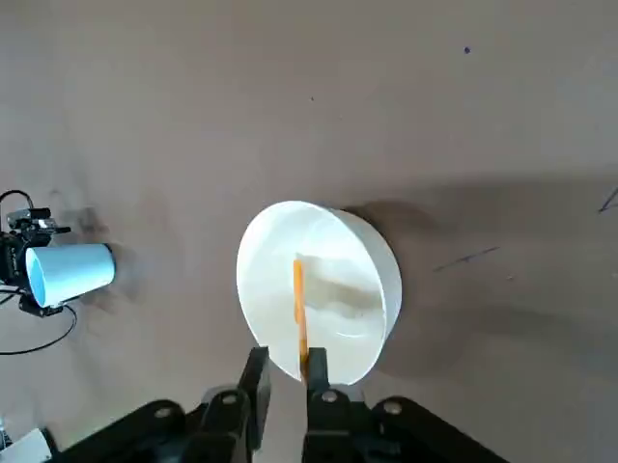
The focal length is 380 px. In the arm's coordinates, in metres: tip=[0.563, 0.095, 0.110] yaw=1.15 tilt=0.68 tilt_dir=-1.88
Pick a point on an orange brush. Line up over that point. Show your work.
Orange brush: at (299, 291)
Going straight down, the gripper lands at: (398, 297)
Gap right in the picture ~ -0.055 m
Gap up in the picture ~ 0.000 m
Picture right, in the arm's axes = (cos(yaw), sin(yaw)) = (cos(1.15), sin(1.15)) = (0.408, 0.913)
Picture up, in the arm's axes = (-sin(yaw), cos(yaw)) = (-0.913, 0.408)
Move = gap right * picture right + gap up * picture up = -0.055 * (0.408, 0.913) + 0.000 * (-0.913, 0.408) = (-0.022, -0.050) m
Target = tip + move = (0.563, 0.095) + (-0.022, -0.050) = (0.541, 0.045) m
Distance to move = sqrt((-0.022)**2 + (-0.050)**2) = 0.055 m
Lined up already (within 0.02 m)? 0.055 >= 0.02, so no
